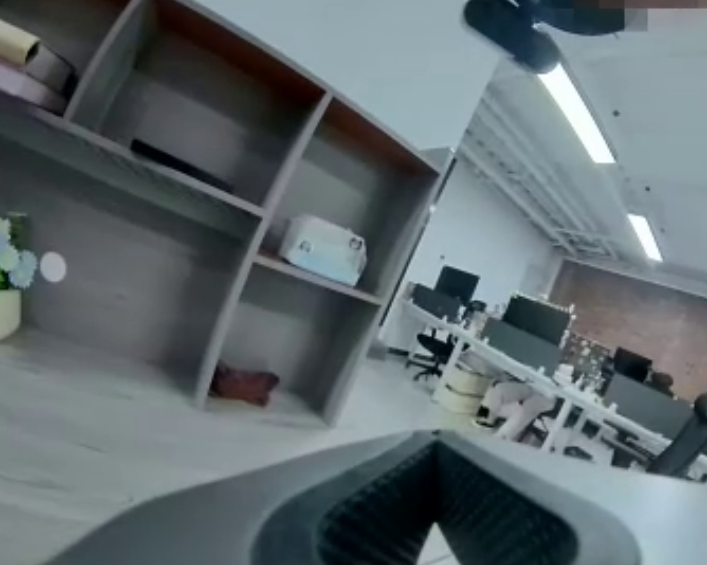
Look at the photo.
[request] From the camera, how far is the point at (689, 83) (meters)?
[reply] 1.11 m
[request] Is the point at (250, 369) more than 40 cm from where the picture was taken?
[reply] Yep
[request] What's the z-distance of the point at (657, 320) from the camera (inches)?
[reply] 138 in
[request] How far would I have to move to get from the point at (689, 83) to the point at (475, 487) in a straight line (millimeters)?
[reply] 2626 mm
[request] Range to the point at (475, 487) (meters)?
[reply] 0.08 m
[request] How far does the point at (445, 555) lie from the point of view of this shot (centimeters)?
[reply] 36 cm
